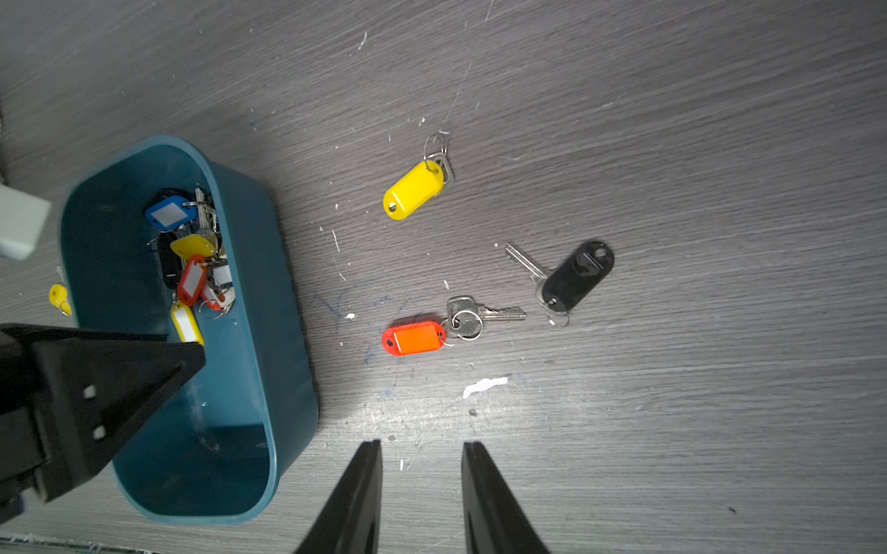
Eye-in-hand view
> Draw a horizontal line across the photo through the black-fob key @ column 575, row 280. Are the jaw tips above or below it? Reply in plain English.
In the photo, the jaw tips are below the black-fob key @ column 575, row 280.
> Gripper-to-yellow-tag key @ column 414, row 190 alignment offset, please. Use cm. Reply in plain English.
That's 1.4 cm left and 4.2 cm up.
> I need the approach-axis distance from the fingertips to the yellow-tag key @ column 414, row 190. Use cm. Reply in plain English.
The yellow-tag key @ column 414, row 190 is 15.5 cm ahead.
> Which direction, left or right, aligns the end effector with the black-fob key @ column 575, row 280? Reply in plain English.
Right, I think.
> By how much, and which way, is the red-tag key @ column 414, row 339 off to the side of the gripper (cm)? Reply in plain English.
Should be 1.5 cm left.
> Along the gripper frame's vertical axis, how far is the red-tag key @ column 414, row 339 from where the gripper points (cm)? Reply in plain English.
Go 5.2 cm down.
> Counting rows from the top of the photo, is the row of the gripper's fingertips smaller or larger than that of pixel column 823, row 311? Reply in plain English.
The row number is larger for the gripper's fingertips.
